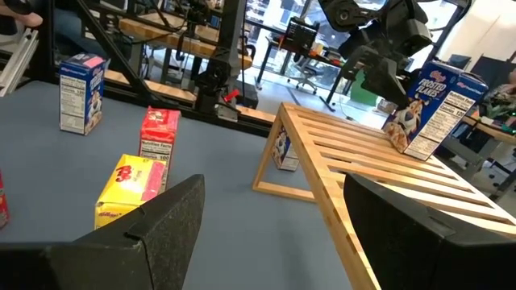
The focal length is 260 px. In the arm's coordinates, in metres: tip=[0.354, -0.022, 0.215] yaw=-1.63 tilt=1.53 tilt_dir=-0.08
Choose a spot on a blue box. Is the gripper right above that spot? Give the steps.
Blue box: at (435, 109)
Where the gripper would land: below the image
Offset right in the image: about 0.222 m
Offset up in the image: about 0.236 m
Image right, in the arm's axes = (cos(yaw), sin(yaw)) = (cos(-1.63), sin(-1.63)) = (-0.059, -0.998)
Image up, in the arm's axes = (-sin(yaw), cos(yaw)) = (0.998, -0.059)
Move = offset right * image right + offset up * image up = 0.222 * (-0.059, -0.998) + 0.236 * (0.998, -0.059) = (0.222, -0.235) m
Goal = tip + move = (0.354, -0.022) + (0.222, -0.235) = (0.576, -0.257) m
Length of the move = sqrt(0.222^2 + (-0.235)^2) = 0.323 m
Lined up (within 0.02 m)? 0.323 >= 0.02, so no
